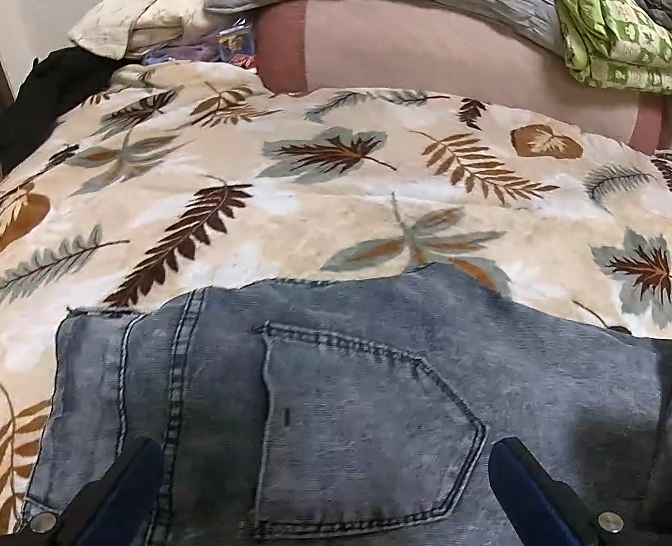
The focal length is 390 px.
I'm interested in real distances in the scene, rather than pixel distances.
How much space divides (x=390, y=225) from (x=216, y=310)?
0.615 ft

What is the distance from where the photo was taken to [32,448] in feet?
0.595

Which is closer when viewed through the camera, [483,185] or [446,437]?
[446,437]

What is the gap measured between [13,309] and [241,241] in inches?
9.25

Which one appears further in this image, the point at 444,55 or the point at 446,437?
the point at 444,55

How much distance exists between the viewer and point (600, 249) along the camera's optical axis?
0.342 metres

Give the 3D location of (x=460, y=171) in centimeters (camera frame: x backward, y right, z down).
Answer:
(-42.3, 14.4, -12.1)

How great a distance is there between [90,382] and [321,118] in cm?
44.4

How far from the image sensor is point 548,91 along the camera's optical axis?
0.548 meters

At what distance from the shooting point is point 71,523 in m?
0.054

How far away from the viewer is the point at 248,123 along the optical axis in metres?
0.506

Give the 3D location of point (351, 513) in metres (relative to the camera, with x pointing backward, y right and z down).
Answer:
(-0.157, 0.008, 0.114)

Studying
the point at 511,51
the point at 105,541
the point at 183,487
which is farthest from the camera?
the point at 511,51

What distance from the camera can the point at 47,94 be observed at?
1.681 ft

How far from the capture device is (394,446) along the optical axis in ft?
0.598

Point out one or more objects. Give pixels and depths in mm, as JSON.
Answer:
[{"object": "pink bolster", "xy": [420, 56], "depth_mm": 564}, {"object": "leaf-print blanket", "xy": [262, 200], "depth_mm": 369}, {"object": "black garment", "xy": [55, 93], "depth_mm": 525}]

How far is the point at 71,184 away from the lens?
15.50 inches

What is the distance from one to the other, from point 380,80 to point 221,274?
1.559 ft
